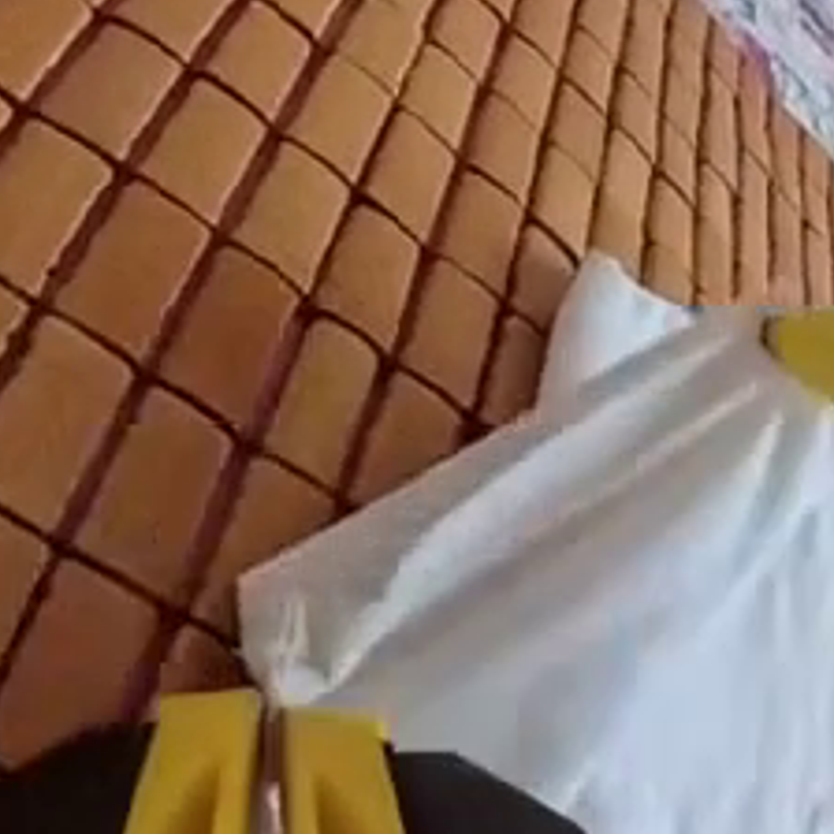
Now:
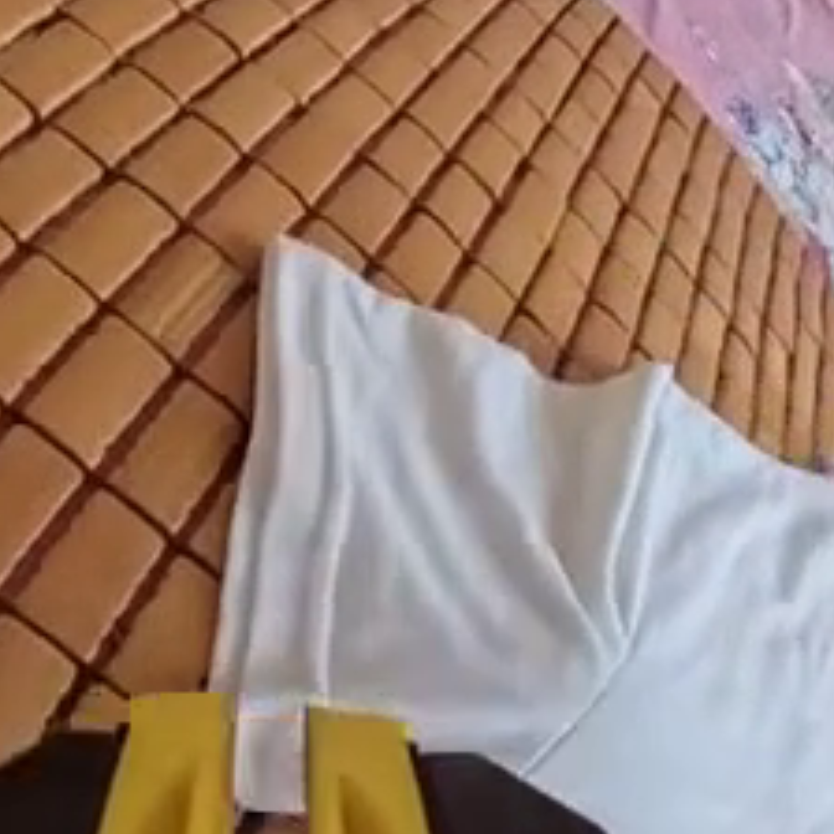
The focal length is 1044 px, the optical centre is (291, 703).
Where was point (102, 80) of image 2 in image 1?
out of view
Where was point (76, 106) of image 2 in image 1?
out of view
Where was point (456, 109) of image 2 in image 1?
out of view
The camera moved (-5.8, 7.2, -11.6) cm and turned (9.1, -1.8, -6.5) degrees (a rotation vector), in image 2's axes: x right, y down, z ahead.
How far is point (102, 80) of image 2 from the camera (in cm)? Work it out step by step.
Same point in image 1: out of view, so can't triangulate
Depth ≈ 36.6 cm
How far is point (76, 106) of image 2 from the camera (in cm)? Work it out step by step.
Same point in image 1: out of view, so can't triangulate
Depth ≈ 35.4 cm
